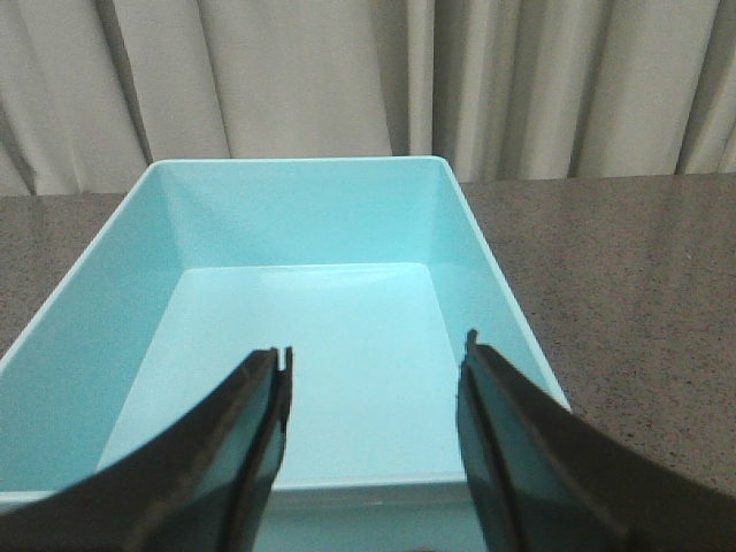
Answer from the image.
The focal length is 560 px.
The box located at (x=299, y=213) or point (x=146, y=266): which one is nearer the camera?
It looks like point (x=146, y=266) is nearer.
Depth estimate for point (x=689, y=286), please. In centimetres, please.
It's roughly 48.1 centimetres from the lens.
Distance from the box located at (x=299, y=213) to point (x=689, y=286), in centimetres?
Close to 33.5 centimetres.
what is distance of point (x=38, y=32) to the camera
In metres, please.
I'd say 0.540 metres.
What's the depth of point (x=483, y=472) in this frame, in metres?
About 0.099 metres from the camera.
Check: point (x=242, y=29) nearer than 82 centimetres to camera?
Yes
